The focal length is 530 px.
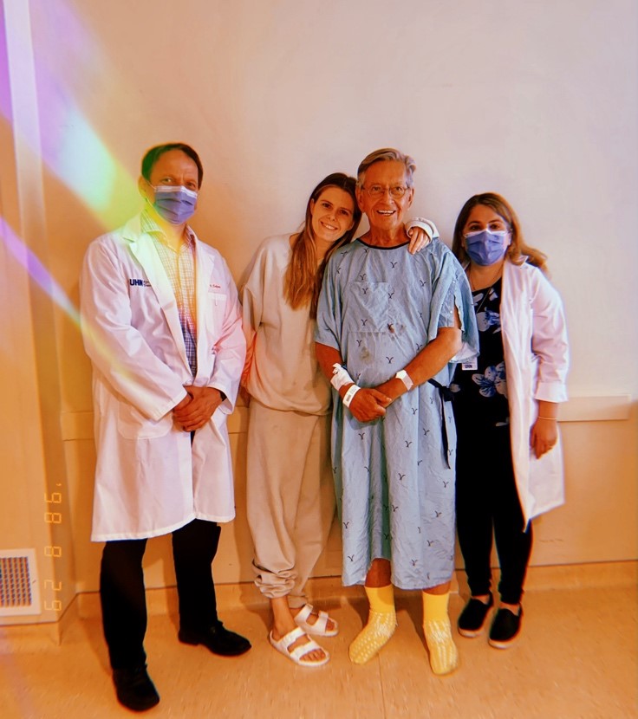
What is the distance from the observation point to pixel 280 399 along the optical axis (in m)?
1.80

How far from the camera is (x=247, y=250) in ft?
6.53

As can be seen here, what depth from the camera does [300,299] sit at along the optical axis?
1775 millimetres

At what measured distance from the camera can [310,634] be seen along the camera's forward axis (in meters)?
1.92

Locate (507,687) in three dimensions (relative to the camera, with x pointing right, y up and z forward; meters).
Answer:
(0.59, -1.03, 1.66)

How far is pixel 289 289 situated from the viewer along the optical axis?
1775mm

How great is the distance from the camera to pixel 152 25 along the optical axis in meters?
1.85

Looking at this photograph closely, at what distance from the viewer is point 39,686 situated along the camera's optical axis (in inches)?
66.9

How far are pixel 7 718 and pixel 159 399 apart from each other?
1.05m

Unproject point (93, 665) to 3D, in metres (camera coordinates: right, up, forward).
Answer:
(-0.76, -1.03, 1.79)

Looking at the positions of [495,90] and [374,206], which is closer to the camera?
[374,206]

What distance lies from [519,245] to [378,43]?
888 mm

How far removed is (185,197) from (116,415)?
70 centimetres

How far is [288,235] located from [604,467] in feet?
5.17

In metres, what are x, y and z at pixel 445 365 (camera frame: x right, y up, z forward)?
(0.40, -0.02, 1.69)

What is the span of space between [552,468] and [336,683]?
1.05 metres

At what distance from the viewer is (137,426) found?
1.60m

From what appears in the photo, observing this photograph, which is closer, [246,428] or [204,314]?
[204,314]

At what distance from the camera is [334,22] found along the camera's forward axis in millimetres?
1888

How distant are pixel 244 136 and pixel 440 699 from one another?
6.47ft

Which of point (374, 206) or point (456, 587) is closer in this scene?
point (374, 206)
